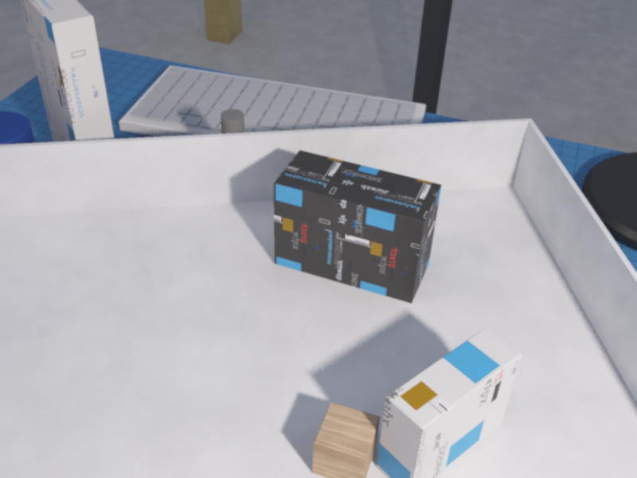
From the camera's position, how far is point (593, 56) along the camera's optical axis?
8.890 ft

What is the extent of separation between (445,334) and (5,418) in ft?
1.04

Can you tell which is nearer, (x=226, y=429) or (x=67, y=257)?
(x=226, y=429)

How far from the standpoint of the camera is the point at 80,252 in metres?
0.63

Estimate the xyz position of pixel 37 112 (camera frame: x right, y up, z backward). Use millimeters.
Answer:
(-303, 136, -810)

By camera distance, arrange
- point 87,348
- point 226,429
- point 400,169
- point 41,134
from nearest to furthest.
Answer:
point 226,429, point 87,348, point 400,169, point 41,134

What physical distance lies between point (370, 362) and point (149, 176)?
26.1 cm

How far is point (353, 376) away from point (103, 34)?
8.160 feet

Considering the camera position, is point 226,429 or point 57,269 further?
point 57,269

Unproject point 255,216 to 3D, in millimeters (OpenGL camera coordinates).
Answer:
(-57, 20, -677)

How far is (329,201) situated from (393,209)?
0.161 ft

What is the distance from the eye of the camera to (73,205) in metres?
0.67

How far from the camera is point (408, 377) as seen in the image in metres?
0.54

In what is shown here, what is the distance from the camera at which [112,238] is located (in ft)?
2.12

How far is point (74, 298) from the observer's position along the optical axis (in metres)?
0.59

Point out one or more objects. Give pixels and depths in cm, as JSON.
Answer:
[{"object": "box", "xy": [68, 69], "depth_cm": 61.5}, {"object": "cube", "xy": [345, 443], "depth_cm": 45.5}]

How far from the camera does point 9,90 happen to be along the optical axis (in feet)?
7.88

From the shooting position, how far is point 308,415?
511 millimetres
